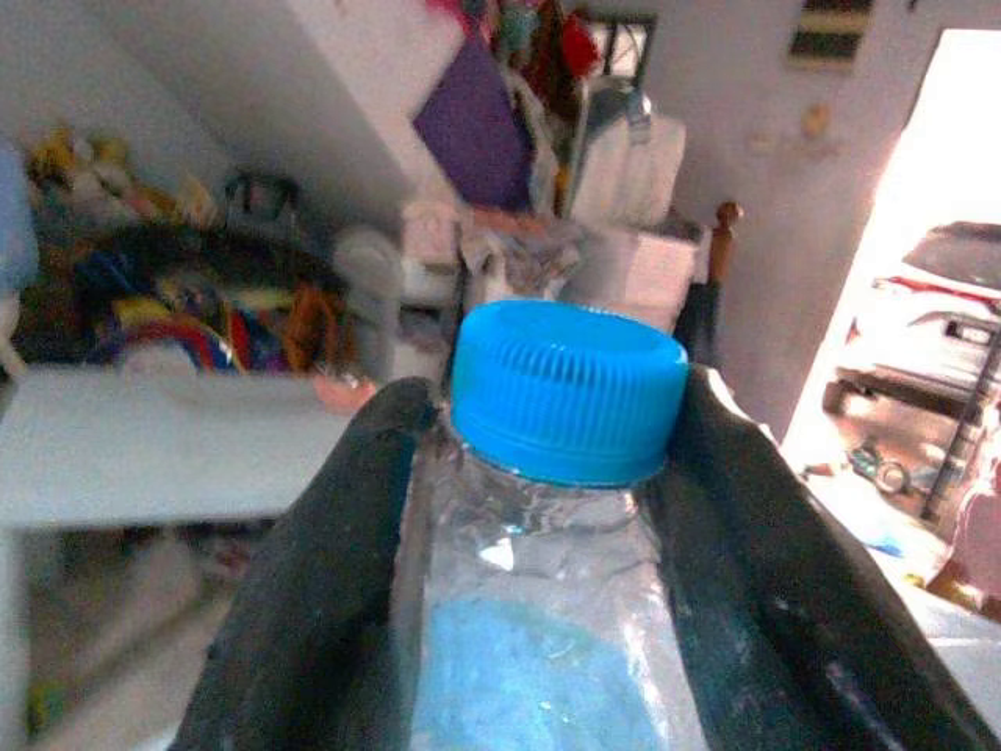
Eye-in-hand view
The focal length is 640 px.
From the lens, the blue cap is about 72 mm away.
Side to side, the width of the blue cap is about 29 mm.
